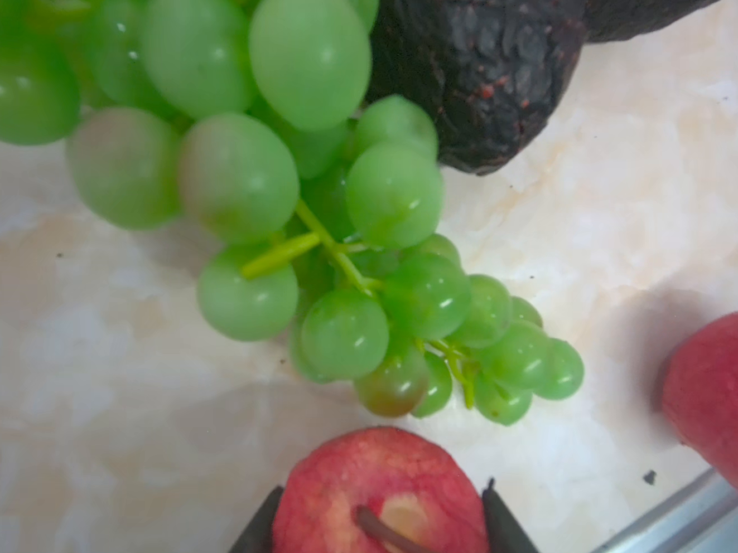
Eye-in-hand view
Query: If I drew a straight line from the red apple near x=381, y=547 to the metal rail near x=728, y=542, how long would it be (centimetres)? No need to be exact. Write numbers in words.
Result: Nineteen centimetres
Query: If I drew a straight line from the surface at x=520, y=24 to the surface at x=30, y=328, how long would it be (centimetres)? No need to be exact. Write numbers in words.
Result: Fourteen centimetres
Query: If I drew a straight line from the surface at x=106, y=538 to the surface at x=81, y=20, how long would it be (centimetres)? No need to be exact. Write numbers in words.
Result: Twelve centimetres
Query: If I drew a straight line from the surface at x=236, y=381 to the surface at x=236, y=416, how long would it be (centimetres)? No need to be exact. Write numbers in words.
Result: One centimetre
